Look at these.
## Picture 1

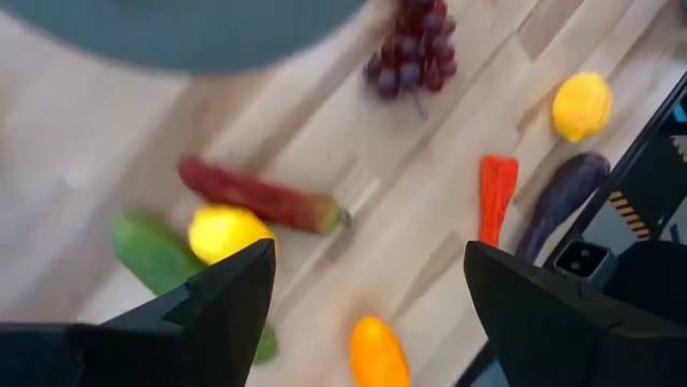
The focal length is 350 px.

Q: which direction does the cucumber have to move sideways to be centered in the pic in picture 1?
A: Right.
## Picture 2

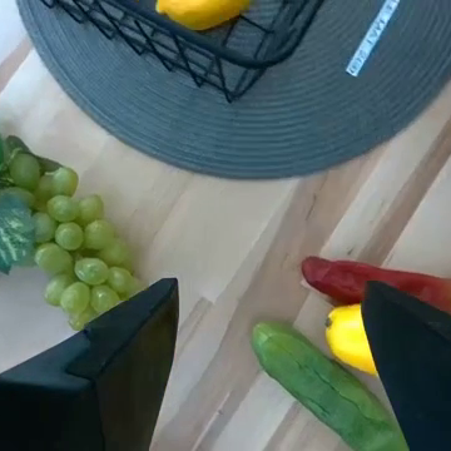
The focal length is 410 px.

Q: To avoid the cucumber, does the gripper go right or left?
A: Left.
